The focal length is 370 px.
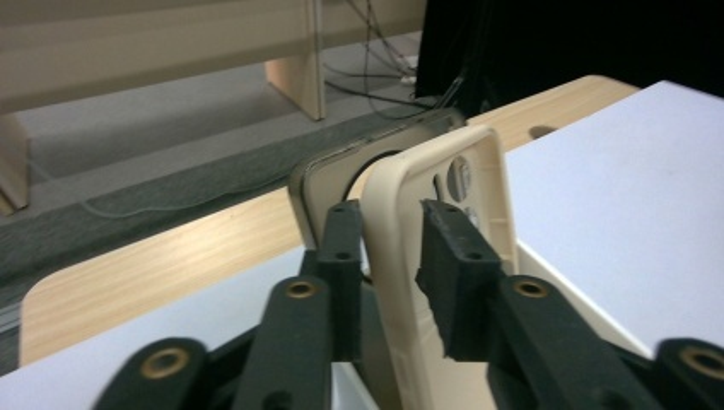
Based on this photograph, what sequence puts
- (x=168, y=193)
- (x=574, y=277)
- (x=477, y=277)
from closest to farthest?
(x=477, y=277), (x=574, y=277), (x=168, y=193)

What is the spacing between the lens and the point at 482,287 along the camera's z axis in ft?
0.254

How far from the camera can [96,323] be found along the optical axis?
0.269 metres

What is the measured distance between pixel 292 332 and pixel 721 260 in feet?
1.240

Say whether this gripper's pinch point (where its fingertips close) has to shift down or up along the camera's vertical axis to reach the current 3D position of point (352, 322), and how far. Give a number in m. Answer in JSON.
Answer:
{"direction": "down", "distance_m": 0.017}

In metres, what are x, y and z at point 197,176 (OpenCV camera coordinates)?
(-0.649, -0.113, 1.462)

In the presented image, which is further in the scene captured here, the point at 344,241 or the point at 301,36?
the point at 301,36

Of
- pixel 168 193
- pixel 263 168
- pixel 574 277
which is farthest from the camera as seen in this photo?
pixel 263 168

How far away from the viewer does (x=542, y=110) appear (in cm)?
52.2

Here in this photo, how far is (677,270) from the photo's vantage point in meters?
0.284

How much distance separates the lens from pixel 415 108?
1889 millimetres

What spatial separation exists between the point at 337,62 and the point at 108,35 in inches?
51.35

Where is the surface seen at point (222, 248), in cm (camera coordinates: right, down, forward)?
(-12.2, 3.8, 32.5)

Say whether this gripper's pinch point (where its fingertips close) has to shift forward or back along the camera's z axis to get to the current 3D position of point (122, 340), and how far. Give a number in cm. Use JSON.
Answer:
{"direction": "forward", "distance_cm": 12.4}

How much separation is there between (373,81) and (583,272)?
6.550 feet

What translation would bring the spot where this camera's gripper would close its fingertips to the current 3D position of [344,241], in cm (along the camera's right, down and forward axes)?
(-1.3, 0.1, -3.0)

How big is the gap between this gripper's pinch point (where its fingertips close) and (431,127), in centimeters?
4.8

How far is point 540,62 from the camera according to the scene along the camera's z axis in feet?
4.181

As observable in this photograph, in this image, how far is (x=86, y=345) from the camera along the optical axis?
23.5 cm

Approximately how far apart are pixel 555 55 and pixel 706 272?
1.151 metres

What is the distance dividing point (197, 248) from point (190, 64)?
50.13 inches

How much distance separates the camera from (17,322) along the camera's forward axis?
0.986m

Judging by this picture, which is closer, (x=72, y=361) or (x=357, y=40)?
(x=72, y=361)

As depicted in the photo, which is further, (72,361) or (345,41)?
(345,41)

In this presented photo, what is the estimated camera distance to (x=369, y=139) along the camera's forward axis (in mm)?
114

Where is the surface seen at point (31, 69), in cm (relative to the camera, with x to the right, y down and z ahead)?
(-99.9, -41.3, 111.5)

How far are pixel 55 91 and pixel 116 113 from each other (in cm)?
68.2
